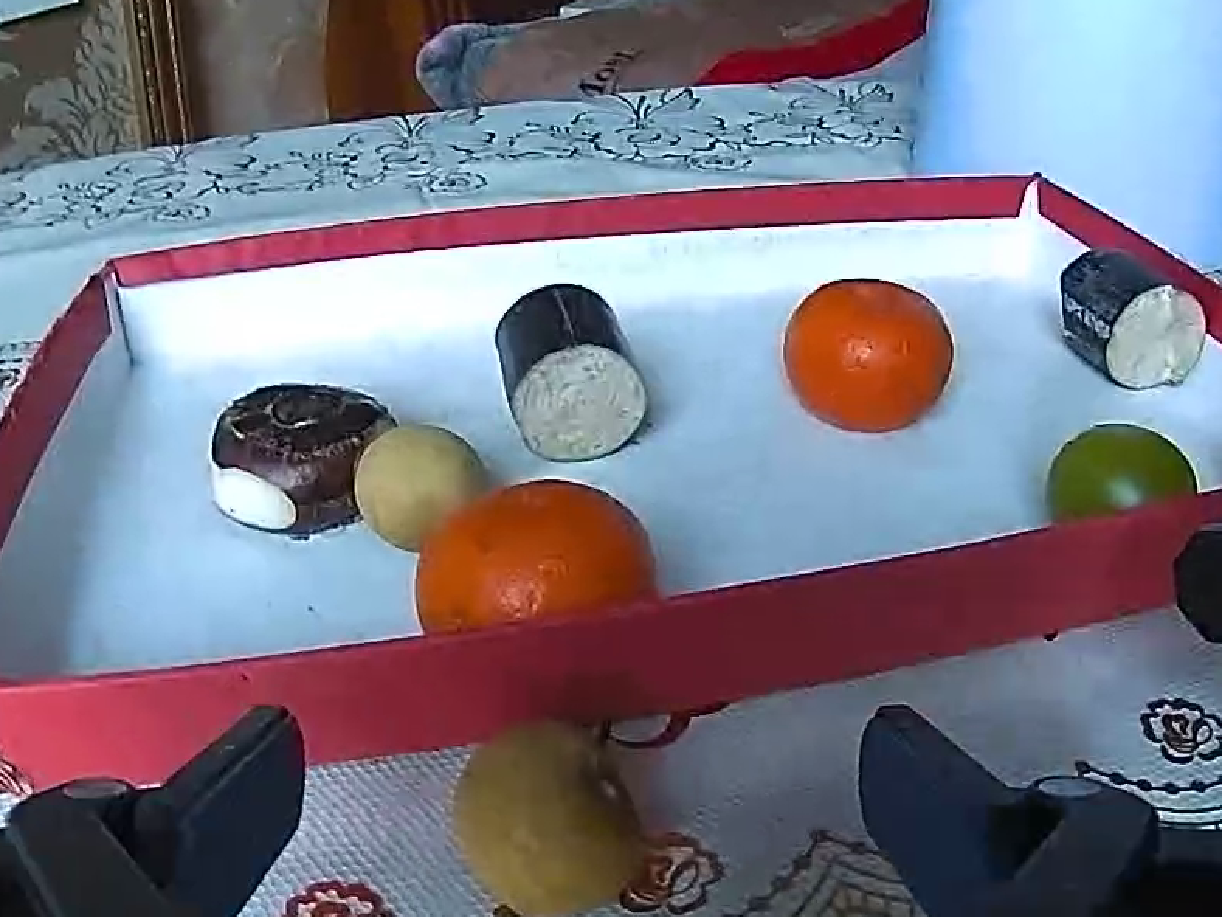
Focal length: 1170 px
Would a student be correct in claiming the camera is closer to the small yellow fruit at 417,483 than to the brown kiwi?
[A] yes [B] no
B
With y measured upward from the image's bottom edge, is the y of the small yellow fruit at 417,483 greater than the y of the brown kiwi?
[A] no [B] yes
B
In a top-to-bottom list of what's in the photo, would the brown kiwi be placed ahead of the small yellow fruit at 417,483?
[A] yes [B] no
B
Someone says the brown kiwi is nearer to the camera than the small yellow fruit at 417,483. Are they right?
[A] no [B] yes
B
